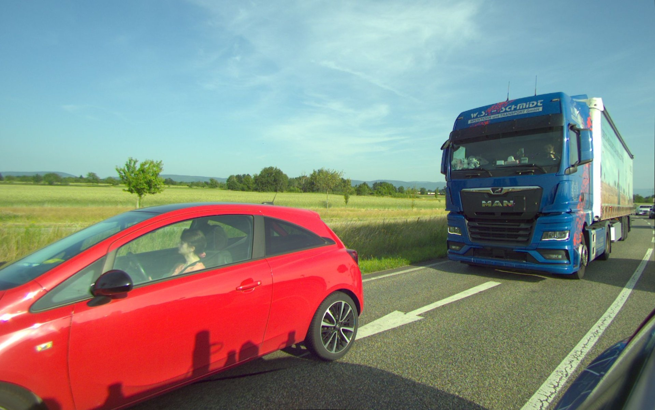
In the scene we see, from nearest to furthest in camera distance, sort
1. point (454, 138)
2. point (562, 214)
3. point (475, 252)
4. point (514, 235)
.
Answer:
point (562, 214) → point (514, 235) → point (475, 252) → point (454, 138)

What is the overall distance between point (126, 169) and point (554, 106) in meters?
26.4

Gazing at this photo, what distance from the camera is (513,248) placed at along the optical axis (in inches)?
263

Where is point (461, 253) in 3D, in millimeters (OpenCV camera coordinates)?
(3064, 1111, 7530)

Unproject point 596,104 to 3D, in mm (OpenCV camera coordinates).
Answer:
(6518, -2220, 8072)

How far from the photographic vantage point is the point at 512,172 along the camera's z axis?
672 centimetres

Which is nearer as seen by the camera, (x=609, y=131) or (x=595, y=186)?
(x=595, y=186)

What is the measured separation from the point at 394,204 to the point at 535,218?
54.1m

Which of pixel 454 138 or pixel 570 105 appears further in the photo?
pixel 454 138

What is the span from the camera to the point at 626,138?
1284 centimetres

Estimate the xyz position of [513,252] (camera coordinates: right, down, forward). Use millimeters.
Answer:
(3833, 988, 6801)

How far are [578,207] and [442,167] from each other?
9.16ft

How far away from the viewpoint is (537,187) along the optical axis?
6.48 meters

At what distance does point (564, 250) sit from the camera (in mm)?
6217

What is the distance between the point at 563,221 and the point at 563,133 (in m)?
1.60

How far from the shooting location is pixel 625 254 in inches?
400

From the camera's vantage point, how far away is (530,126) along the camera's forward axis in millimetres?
6637

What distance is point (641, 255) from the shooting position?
985 cm

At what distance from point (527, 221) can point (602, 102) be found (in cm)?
410

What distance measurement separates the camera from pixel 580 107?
723cm

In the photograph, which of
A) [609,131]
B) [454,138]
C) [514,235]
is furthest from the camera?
[609,131]

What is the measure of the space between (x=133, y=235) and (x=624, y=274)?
30.2 ft
